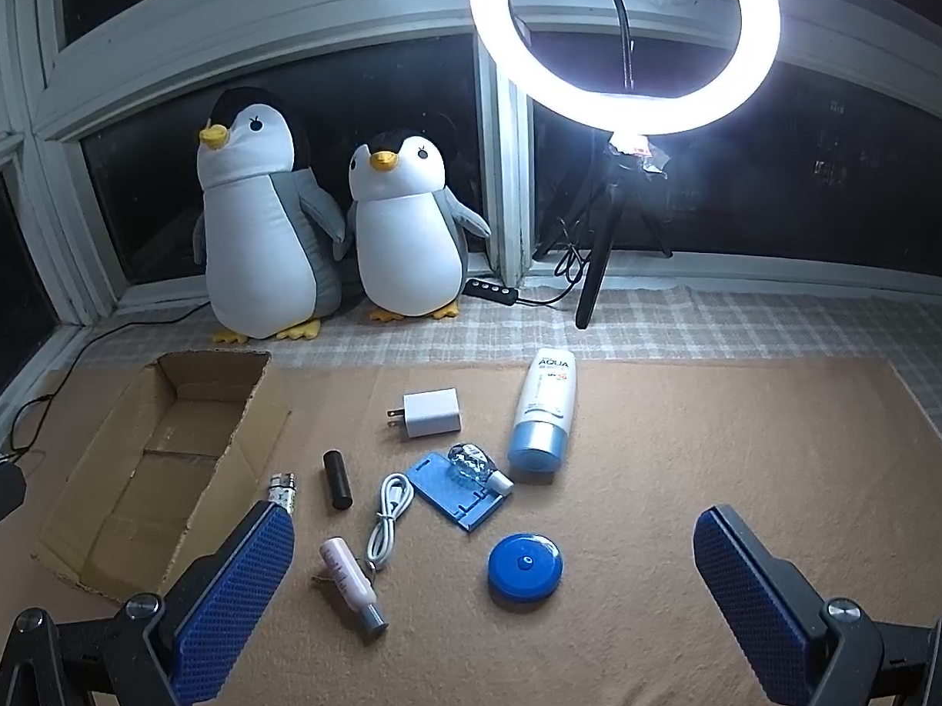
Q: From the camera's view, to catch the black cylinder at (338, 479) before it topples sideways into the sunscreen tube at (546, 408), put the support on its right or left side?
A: right
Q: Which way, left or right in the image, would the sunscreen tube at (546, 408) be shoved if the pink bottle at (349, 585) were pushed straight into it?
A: right
